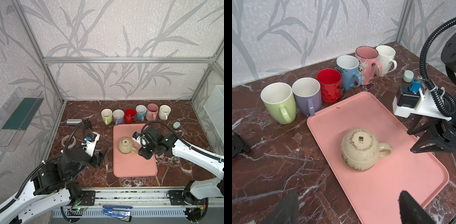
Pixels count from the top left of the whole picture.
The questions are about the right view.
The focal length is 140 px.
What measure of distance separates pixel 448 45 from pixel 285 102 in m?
0.378

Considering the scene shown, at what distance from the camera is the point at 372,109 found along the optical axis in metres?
0.526

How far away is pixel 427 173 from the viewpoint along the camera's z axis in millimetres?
384

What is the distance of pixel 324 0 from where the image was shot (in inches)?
23.41

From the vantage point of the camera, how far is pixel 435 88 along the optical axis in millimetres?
228

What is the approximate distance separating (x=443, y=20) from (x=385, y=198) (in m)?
0.779

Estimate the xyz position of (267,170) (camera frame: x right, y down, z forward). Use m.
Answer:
(-0.200, 0.145, 0.385)

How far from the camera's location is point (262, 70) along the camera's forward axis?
63.5 centimetres

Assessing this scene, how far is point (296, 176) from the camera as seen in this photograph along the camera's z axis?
0.379 m

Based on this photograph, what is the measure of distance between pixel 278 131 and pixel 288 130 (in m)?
0.029

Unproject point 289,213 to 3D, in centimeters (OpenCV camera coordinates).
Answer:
(-3.0, 5.2, 7.9)

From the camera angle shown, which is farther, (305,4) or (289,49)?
(289,49)

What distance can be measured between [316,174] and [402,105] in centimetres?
27.7

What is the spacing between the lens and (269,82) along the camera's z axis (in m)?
0.602

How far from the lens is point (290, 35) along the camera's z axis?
0.609m

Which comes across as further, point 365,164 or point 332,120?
point 332,120

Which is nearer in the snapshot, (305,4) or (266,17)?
(266,17)
